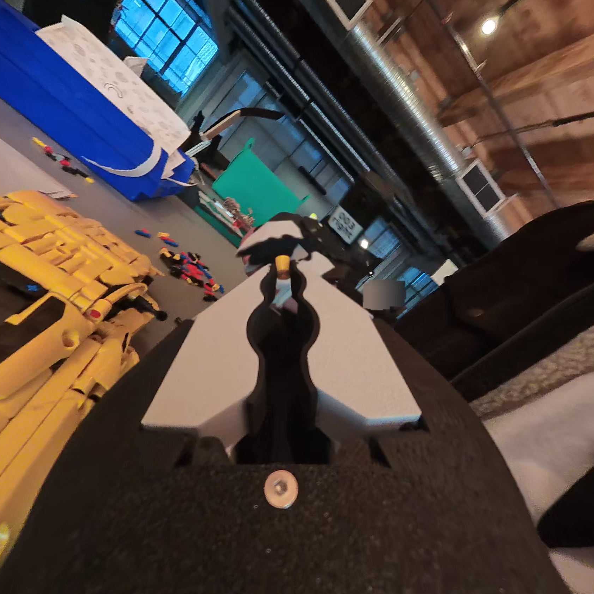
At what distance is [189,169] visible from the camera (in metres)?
0.614

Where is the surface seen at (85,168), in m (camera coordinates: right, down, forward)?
(-0.324, -0.196, 0.416)

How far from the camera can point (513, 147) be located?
11.832ft

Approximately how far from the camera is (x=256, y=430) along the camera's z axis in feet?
0.254

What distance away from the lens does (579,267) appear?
0.283m

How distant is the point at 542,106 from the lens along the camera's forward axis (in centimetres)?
295.8

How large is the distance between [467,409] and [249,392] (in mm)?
53

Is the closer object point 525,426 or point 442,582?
point 442,582

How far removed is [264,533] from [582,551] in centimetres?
24.0

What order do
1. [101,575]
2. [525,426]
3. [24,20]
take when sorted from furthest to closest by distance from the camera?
1. [24,20]
2. [525,426]
3. [101,575]

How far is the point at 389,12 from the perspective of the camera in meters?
3.337

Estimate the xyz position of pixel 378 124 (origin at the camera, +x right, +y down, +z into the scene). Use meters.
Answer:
(1.395, -3.033, 4.951)

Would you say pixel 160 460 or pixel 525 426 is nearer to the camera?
pixel 160 460

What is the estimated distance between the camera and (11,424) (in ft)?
0.303

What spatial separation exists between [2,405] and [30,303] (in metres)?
0.041

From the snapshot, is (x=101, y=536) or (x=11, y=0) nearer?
(x=101, y=536)

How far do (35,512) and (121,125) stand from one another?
0.509 metres

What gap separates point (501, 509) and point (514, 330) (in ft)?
0.957

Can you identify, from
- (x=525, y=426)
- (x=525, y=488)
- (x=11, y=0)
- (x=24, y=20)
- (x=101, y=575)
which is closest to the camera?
(x=101, y=575)

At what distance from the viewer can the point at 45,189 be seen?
0.292 m

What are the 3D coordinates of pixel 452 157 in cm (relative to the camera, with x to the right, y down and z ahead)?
(185.8, -169.4, 345.0)

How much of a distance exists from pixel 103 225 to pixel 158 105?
1.184 ft

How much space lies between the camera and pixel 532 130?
128.48 inches
